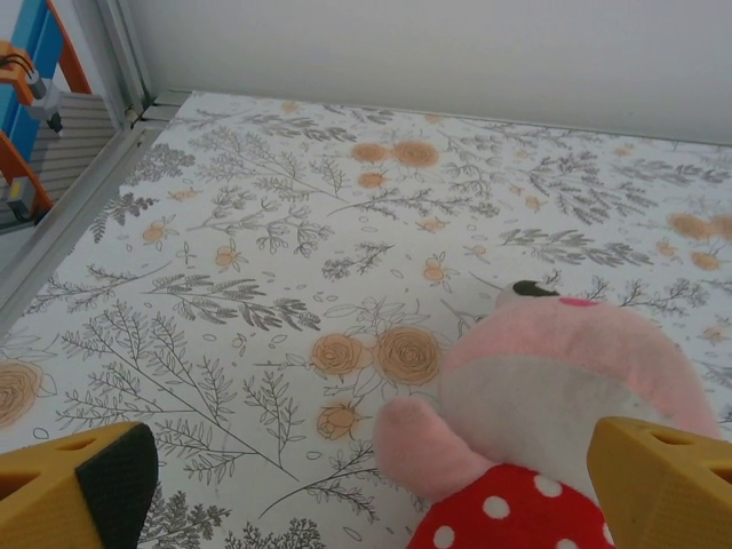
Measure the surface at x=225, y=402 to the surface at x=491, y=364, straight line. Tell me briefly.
14.0cm
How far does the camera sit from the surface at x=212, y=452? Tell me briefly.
Its depth is about 21.8cm.
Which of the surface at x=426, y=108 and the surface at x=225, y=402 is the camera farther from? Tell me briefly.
The more distant is the surface at x=426, y=108.
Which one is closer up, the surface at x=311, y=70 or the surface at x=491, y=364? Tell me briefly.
The nearer one is the surface at x=491, y=364.
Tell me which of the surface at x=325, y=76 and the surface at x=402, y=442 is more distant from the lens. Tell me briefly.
The surface at x=325, y=76.
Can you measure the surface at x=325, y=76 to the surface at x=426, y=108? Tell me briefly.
I'd say 11.6cm.
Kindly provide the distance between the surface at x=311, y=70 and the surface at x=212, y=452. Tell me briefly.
The distance is about 40.8cm.
